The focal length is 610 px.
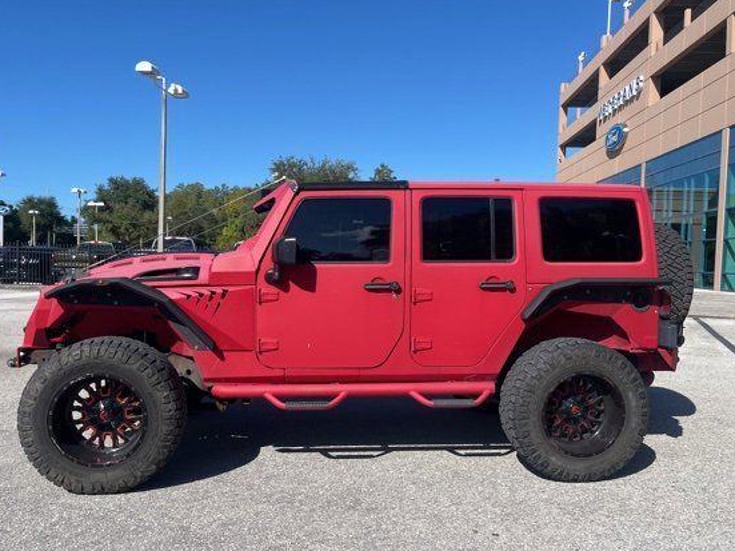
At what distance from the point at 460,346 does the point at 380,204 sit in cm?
107

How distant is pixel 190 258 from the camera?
467 centimetres

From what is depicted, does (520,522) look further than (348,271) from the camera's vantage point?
No

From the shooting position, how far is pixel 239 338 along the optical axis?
3899mm

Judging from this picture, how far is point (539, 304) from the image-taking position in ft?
12.8

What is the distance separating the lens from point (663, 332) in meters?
4.18

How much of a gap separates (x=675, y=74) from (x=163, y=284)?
36952mm

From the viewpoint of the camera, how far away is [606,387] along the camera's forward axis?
156 inches

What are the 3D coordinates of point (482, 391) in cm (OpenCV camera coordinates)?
(76, 77, 403)

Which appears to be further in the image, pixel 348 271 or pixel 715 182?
pixel 715 182

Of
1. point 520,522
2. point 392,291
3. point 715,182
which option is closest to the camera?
point 520,522

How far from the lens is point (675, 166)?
31.2 metres

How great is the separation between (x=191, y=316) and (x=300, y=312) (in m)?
0.69

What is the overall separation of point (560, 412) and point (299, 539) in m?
1.88

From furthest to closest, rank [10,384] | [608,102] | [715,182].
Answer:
[608,102], [715,182], [10,384]

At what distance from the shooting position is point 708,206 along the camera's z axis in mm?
27750

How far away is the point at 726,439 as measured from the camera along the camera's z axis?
16.1ft

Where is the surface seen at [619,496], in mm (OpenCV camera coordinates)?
(1541, 1354, 3694)

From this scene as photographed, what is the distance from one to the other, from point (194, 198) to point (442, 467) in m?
73.1

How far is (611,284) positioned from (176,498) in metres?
3.05

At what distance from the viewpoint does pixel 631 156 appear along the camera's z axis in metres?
36.1

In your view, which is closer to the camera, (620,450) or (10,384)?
(620,450)

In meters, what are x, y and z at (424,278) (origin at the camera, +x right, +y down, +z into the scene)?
(0.37, 0.02, 3.98)
